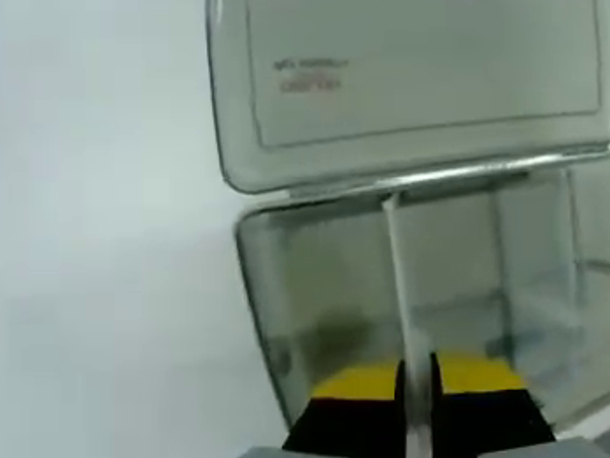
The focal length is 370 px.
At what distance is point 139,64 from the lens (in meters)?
0.140

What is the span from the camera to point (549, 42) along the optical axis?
0.106 meters

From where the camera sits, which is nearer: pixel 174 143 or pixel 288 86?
pixel 288 86

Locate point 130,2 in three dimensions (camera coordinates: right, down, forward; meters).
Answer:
(-0.088, -0.096, 0.134)

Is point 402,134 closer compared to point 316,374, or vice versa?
point 402,134

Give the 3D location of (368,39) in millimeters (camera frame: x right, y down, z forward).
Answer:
(18, -61, 108)

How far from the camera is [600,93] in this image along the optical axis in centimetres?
11.1

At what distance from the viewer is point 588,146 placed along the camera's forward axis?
0.118 metres

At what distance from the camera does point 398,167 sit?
12.0 cm

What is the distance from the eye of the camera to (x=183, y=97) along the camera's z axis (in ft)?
0.476

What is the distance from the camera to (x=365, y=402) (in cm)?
8.6

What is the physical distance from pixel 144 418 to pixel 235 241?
0.115 meters

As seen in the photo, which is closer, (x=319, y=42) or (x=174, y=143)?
(x=319, y=42)

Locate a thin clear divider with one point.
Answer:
(398,286)

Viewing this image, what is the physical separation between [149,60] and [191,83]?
24 mm

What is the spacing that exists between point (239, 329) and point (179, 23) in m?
0.134

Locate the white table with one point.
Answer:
(27, 137)

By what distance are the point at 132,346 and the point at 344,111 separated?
0.147m

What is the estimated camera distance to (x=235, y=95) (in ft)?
0.370
